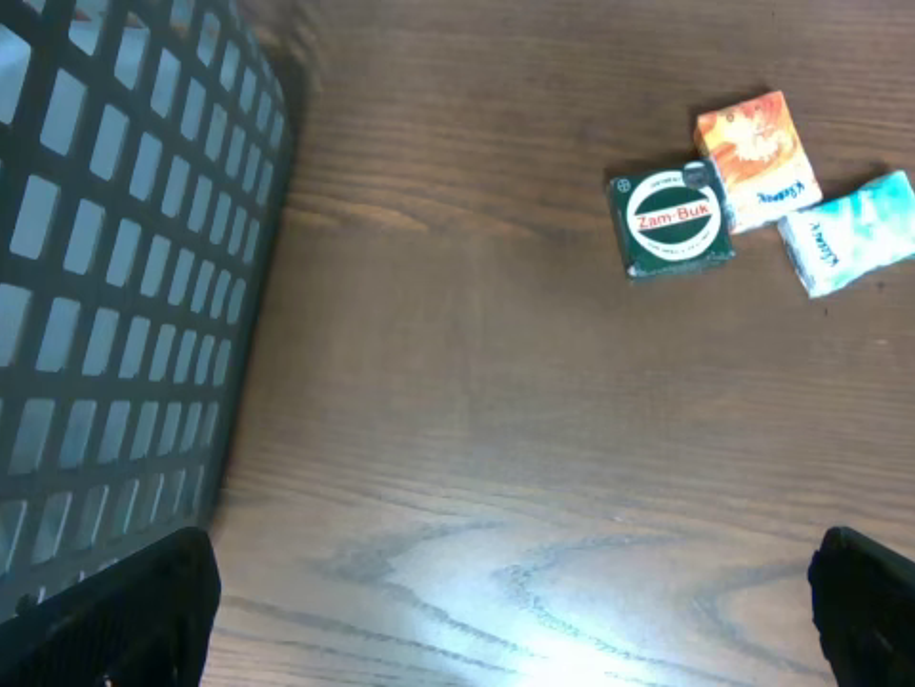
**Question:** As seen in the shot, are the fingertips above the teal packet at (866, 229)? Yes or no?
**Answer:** no

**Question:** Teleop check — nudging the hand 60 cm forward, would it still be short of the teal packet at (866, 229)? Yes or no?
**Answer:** no

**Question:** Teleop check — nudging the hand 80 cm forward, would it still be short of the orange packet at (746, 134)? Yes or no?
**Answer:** no

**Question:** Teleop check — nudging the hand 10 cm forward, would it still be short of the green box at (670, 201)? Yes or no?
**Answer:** yes

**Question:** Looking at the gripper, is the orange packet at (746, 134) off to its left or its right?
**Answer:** right

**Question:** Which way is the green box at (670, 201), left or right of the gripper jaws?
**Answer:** right

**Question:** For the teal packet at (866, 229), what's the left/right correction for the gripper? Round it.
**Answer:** right 0.21 m

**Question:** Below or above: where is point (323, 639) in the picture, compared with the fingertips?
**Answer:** below

